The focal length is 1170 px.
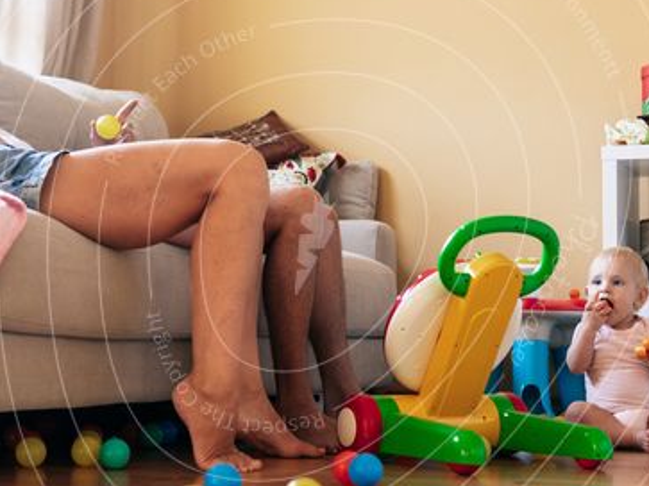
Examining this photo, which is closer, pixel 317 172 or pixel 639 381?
pixel 639 381

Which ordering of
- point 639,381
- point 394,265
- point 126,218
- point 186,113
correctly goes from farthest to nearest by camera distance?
point 186,113 → point 394,265 → point 639,381 → point 126,218

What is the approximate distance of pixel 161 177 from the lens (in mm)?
1779

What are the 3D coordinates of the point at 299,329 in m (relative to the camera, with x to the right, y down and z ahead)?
(-0.04, 0.15, 1.98)

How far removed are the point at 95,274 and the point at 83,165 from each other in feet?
0.56

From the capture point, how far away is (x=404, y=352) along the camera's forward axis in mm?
1974

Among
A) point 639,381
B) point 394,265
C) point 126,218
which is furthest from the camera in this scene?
point 394,265

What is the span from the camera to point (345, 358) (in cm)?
205

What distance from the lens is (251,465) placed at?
1.69m

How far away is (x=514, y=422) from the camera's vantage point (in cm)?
206

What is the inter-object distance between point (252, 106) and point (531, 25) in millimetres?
938

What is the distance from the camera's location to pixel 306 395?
1977mm

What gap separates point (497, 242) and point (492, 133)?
341mm

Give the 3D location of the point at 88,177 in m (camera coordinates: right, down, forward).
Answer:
(-0.37, -0.10, 1.82)

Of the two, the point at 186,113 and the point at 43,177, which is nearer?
the point at 43,177

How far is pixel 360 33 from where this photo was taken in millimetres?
3832

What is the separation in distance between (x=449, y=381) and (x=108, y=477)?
586 mm

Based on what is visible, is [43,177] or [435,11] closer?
[43,177]

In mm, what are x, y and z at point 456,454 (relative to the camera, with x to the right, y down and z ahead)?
(205, 328, 1802)

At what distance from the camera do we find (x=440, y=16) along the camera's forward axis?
3.76 m

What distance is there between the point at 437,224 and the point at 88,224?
199 cm

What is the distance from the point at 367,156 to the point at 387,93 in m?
0.21

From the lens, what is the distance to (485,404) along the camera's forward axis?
6.62ft
